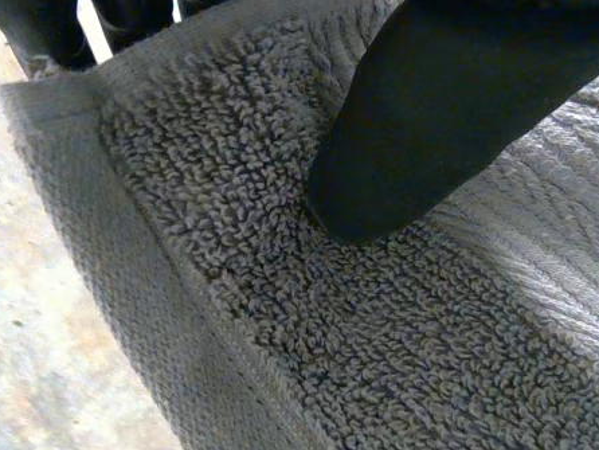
distance from camera to the spot at pixel (16, 214), in cm?
~56.7 centimeters
distance from camera to the spot at pixel (87, 317), in cm?
~56.8 centimeters
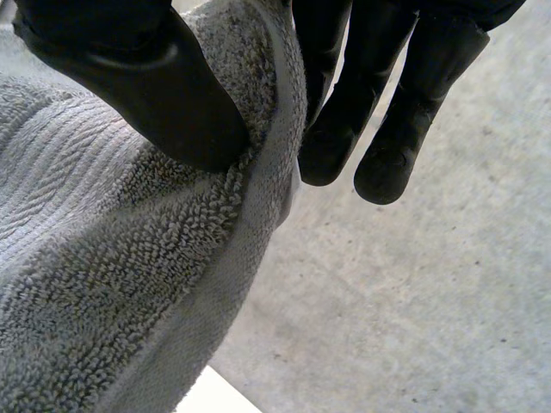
distance from camera to the spot at pixel (455, 101), in cm?
~56.5 centimeters
distance from camera to the spot at pixel (417, 201), in cm?
~58.2 centimeters
